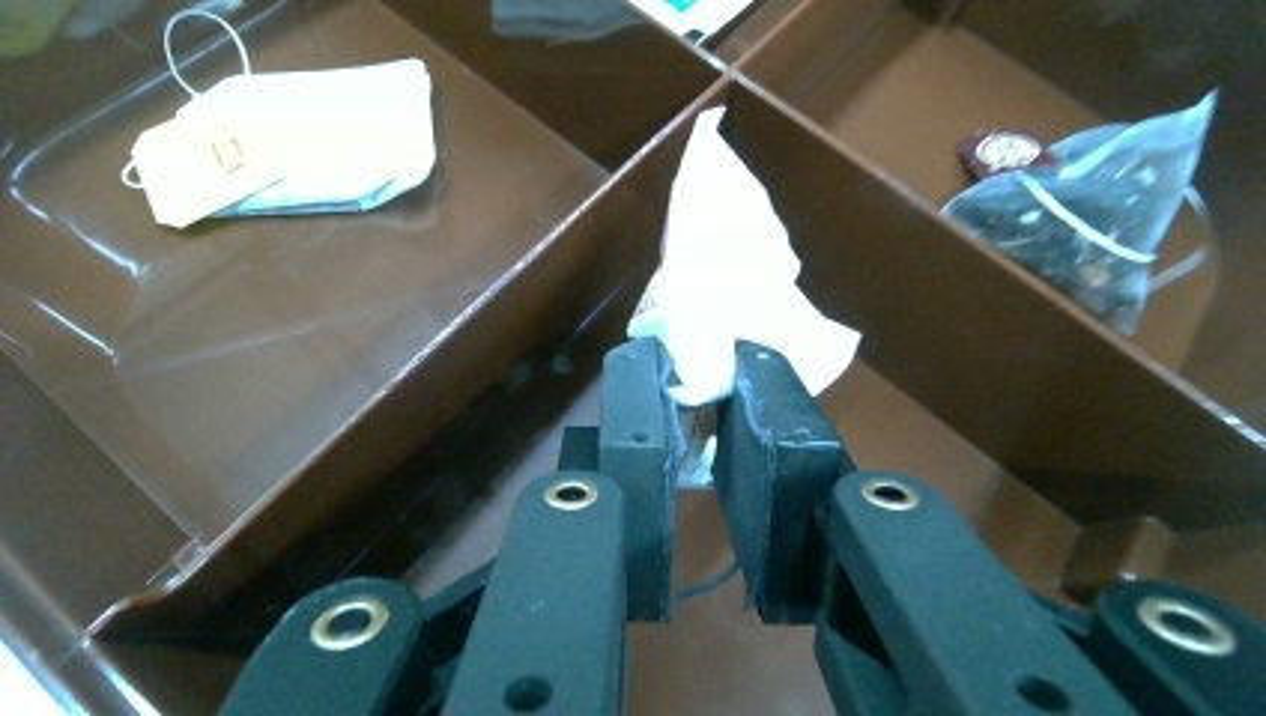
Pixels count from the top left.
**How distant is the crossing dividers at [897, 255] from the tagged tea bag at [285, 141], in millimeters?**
136 mm

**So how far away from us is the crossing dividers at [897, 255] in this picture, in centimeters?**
12.7 cm

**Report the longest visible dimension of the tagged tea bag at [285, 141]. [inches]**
2.6 in

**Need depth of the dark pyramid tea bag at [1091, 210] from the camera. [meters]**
0.157 m

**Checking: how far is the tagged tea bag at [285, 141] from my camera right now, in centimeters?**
14.8 cm

